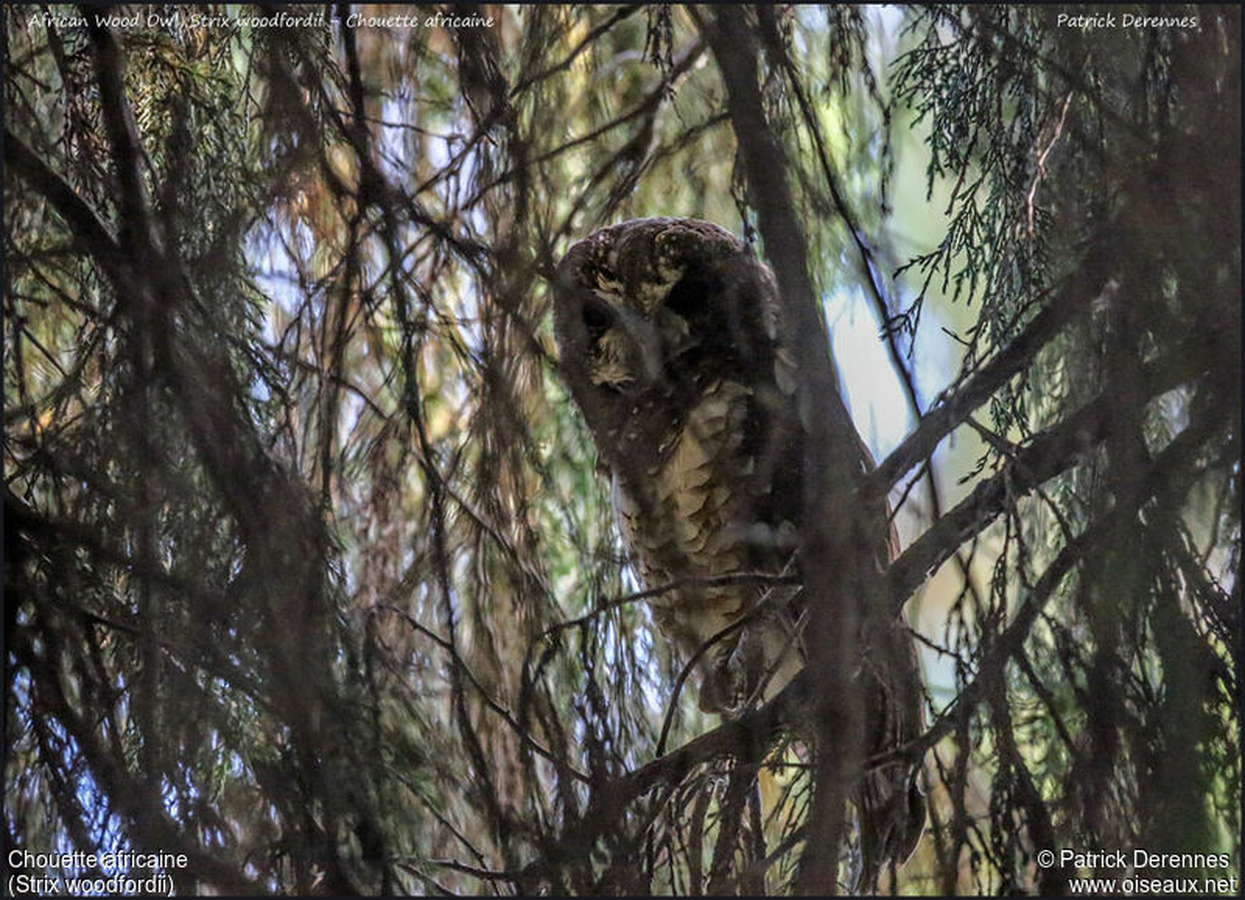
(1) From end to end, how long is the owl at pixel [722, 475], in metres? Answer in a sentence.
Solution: The length of the owl at pixel [722, 475] is about 0.320 m.
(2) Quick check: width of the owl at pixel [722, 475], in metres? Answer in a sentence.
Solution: The width across the owl at pixel [722, 475] works out to 0.117 m.
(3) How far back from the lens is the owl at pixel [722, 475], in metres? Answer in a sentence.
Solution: From the look of it, the owl at pixel [722, 475] is 0.870 m from the camera.
